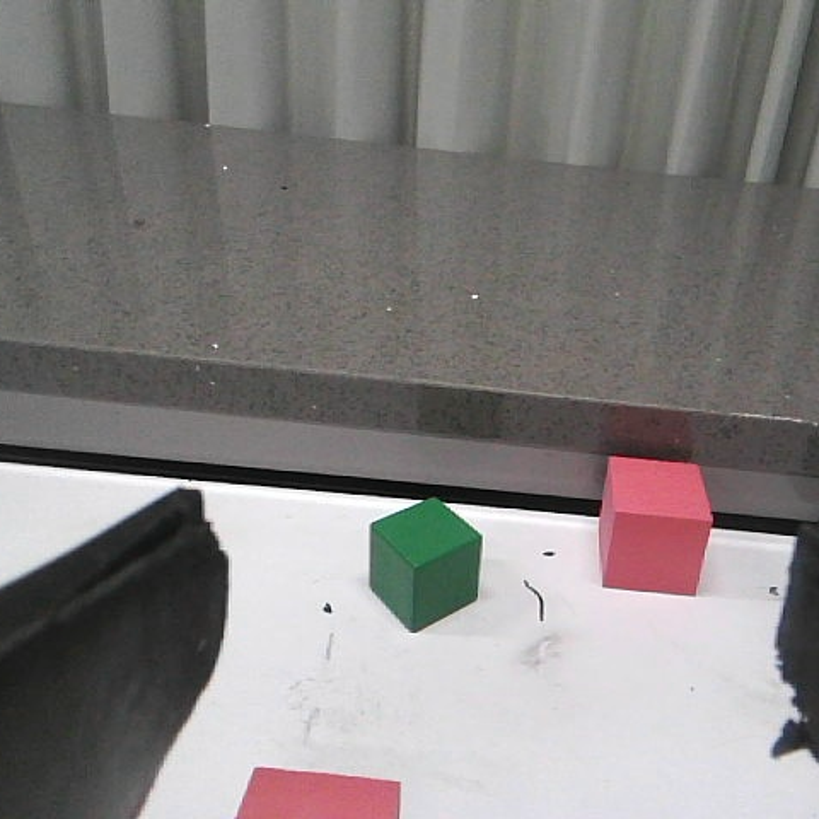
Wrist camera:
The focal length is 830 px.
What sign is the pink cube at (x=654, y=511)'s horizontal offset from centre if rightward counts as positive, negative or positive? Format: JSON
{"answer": "positive"}
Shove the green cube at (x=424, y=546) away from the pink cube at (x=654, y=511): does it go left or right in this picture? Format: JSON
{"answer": "left"}
